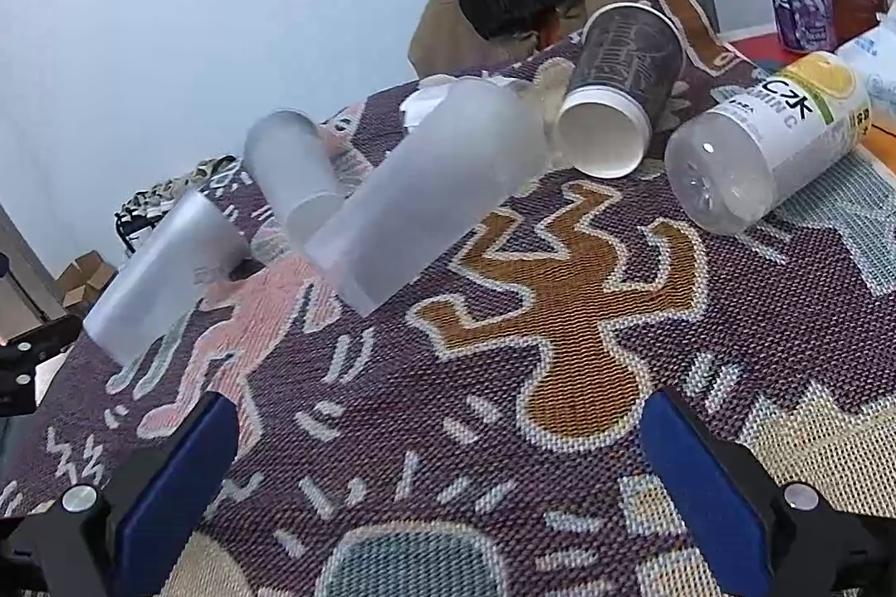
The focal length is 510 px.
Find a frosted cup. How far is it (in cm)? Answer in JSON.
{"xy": [481, 142], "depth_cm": 30.8}
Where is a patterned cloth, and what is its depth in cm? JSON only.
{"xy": [439, 550], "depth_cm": 16.8}
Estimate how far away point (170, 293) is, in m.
0.38
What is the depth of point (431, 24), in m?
1.01
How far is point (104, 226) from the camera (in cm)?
213.6
